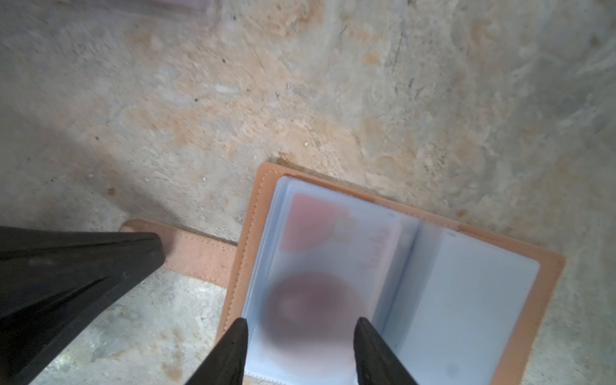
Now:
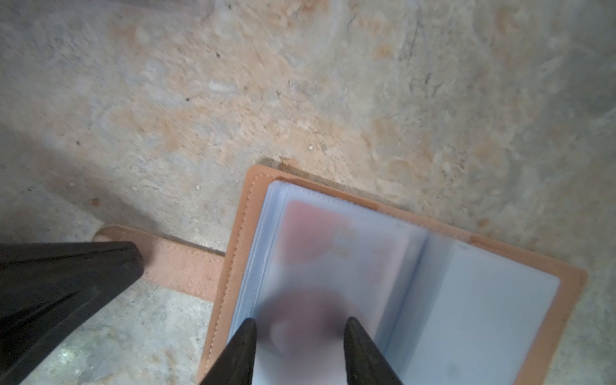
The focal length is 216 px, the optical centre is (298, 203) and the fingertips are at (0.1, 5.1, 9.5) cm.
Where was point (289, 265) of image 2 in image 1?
[293, 252]
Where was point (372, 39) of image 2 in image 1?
[362, 47]
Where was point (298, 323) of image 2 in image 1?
[303, 304]
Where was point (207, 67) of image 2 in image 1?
[213, 71]
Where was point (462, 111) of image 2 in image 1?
[442, 112]
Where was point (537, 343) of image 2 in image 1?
[520, 323]
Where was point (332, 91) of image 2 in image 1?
[326, 94]
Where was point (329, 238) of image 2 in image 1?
[330, 227]
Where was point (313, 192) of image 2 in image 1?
[316, 186]
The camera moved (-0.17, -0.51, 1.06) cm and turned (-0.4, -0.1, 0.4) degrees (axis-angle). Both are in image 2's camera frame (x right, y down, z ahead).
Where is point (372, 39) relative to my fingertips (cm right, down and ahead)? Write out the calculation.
Same point in image 1: (362, 47)
Lens distortion: small, but non-square pixels can throw off triangulation
Estimated depth: about 9.2 cm
Right of the camera: about 3.2 cm
Down from the camera: about -6.5 cm
From the fingertips = (right, down, depth) - fingertips = (3.2, -6.5, 9.2) - (0.1, 5.1, 9.5) = (3.1, -11.6, -0.3) cm
Between the fingers? no
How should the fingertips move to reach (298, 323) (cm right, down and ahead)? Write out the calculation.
Same point in image 1: (303, 304)
Lens distortion: small
Without the rotation = (303, 304) rotated by (0.4, 0.1, -0.4) degrees = (304, 302)
Parallax in y = 302 - 323 = -21 px
Pixels from centre = 302 - 203 = 99 px
Depth = (focal length * move down - pixels from centre * move ahead) / parallax = (216 * (-0.51) - 99 * 1.06) / (-21) = (-110.16 - 104.94) / (-21) = -215.1 / (-21) = 10.2 cm
Right of the camera: about 0.0 cm
Down from the camera: about 5.2 cm
From the fingertips = (right, down, depth) - fingertips = (0.0, 5.2, 10.2) - (0.1, 5.1, 9.5) = (-0.1, 0.1, 0.7) cm
Between the fingers? maybe
